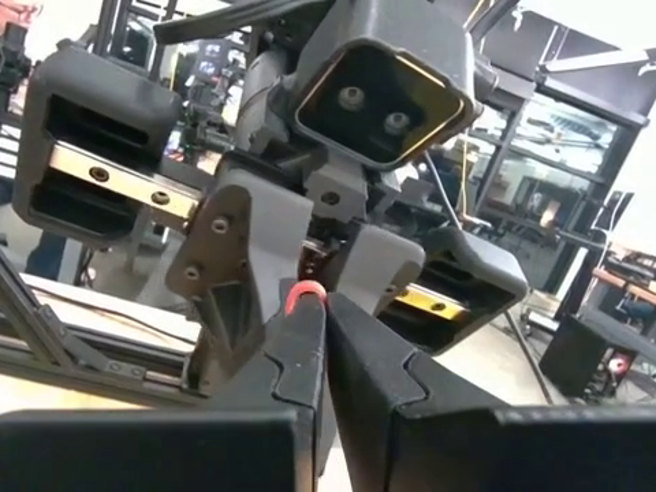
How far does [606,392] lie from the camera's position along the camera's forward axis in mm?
3001

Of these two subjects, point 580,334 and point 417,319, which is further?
point 580,334

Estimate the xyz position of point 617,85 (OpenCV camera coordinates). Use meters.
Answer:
(3.030, -1.692, 4.895)

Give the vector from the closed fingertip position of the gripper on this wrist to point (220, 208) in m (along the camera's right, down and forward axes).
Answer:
(-0.033, -0.029, 0.020)

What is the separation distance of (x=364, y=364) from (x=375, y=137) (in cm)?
9.6

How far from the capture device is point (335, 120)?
0.481 ft

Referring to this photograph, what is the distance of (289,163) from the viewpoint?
0.153 metres

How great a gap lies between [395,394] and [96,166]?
0.112 meters

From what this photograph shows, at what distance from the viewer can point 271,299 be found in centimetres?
12.8

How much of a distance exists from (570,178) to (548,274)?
1.095m

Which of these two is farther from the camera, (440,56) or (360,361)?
(440,56)

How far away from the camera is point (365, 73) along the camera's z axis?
129 millimetres

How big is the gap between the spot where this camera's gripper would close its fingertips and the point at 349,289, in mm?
36

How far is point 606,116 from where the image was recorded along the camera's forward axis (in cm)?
492.9

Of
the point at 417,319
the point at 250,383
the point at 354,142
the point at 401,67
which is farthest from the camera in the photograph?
the point at 417,319

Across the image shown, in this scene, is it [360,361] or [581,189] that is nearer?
[360,361]

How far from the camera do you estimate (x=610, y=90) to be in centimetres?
490.4

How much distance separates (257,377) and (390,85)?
99 millimetres

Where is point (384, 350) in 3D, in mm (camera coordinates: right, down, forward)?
(9, 18, 77)

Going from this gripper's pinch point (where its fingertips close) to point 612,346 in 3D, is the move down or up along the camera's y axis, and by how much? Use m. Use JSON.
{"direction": "down", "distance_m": 0.607}

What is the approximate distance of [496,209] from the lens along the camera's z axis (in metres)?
5.149

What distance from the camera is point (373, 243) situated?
14.5 centimetres

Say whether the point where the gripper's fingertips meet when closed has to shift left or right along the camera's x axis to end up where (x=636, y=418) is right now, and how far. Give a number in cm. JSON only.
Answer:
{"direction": "right", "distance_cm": 2.3}

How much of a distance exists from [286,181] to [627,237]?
14.728 feet

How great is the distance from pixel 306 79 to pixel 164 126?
0.046m

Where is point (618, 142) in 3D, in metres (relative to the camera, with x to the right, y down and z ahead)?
(3.088, -1.104, 4.977)

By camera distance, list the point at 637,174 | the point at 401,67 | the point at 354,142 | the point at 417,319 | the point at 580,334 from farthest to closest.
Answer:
1. the point at 637,174
2. the point at 580,334
3. the point at 417,319
4. the point at 354,142
5. the point at 401,67
